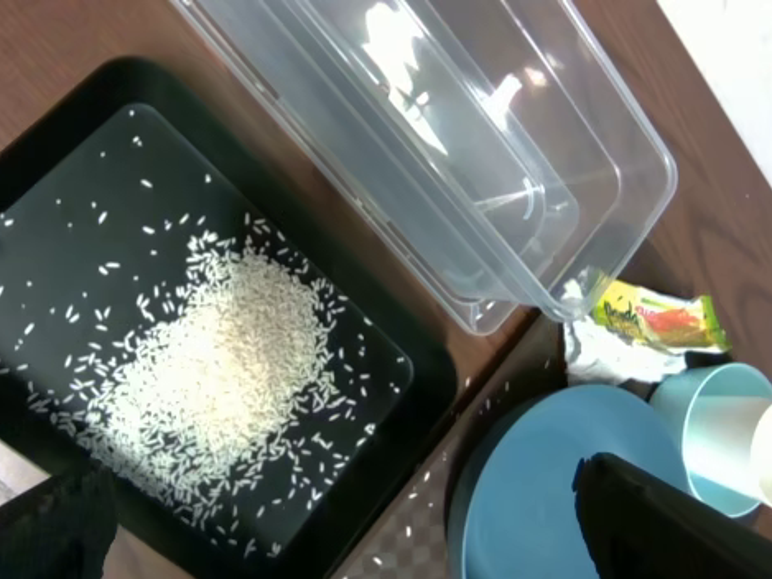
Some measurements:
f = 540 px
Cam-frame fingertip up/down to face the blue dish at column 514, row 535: down
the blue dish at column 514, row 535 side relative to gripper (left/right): right
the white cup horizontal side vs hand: right
